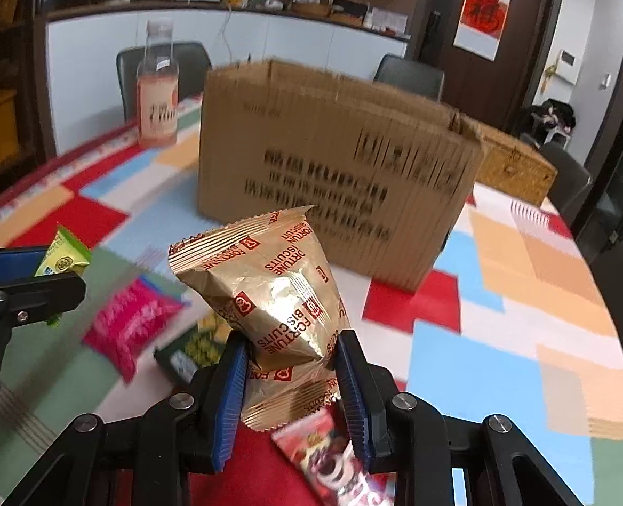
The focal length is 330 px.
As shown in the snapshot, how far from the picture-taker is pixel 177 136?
47.6cm

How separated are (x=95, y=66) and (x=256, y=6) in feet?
4.37

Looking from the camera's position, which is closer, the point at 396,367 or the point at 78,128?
the point at 396,367

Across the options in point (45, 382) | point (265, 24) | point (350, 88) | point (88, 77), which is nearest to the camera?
point (45, 382)

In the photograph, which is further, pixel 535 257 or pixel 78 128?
pixel 78 128

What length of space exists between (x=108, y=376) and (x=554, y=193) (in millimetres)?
948

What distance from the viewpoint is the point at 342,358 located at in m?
0.10

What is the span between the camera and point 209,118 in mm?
253

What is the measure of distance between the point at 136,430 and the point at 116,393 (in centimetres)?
14.7

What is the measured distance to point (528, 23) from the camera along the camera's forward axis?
1555mm

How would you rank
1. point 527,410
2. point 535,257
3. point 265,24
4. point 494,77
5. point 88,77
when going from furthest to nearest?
1. point 494,77
2. point 265,24
3. point 88,77
4. point 535,257
5. point 527,410

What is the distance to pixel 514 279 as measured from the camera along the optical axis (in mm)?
360

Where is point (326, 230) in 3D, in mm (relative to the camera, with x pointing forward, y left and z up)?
(286, -13, 20)

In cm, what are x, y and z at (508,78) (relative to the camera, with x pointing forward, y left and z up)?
(187.7, -149.1, 128.5)

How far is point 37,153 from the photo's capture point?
0.81 m

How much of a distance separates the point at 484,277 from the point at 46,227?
1.621ft

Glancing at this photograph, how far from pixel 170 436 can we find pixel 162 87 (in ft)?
1.48

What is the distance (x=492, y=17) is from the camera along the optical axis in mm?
1643

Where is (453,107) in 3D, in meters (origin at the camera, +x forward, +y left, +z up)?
(2.166, -1.096, 1.098)

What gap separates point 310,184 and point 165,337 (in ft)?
0.54

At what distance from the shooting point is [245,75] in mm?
301

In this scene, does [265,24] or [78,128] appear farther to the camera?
[265,24]

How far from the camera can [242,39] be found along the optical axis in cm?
155.9
